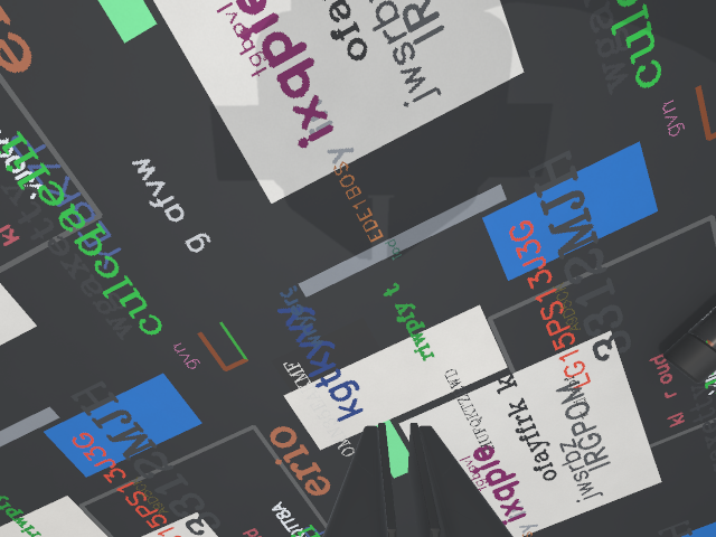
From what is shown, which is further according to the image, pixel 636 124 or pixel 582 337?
pixel 582 337

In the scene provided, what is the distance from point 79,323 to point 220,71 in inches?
4.51

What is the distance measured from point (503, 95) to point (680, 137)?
0.229 feet

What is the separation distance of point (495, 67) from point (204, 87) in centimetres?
10.1

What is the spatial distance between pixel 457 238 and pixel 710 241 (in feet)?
0.341

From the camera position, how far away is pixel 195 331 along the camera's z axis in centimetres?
17.9

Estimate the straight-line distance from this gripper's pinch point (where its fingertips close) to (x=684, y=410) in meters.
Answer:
0.179

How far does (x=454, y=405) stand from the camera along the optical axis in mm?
197

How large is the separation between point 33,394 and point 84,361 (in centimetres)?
2.9

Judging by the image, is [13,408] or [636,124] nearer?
[636,124]

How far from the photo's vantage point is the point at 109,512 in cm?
20.9

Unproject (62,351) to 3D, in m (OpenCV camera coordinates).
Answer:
(-0.122, 0.034, 0.180)

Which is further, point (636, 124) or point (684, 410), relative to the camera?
point (684, 410)

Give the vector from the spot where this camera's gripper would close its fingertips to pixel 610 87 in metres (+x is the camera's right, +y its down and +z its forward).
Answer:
(0.081, -0.105, 0.055)

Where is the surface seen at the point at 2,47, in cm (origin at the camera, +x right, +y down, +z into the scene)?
(-11.6, -7.2, 14.2)

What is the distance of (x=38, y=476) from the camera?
0.200 metres

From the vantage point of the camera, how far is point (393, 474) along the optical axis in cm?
20.9

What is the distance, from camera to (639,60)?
0.152 meters

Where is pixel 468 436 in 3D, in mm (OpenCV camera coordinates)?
(52, 79, 203)

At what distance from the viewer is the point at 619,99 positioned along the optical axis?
0.512 feet

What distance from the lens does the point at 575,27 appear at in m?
0.148

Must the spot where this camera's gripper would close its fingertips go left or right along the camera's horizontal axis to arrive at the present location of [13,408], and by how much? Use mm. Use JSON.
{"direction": "left", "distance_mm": 157}

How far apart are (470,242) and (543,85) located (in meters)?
0.061

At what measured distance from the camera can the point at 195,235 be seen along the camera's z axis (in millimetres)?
166

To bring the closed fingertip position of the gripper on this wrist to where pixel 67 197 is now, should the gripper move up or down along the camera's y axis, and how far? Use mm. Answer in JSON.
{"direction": "up", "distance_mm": 67}
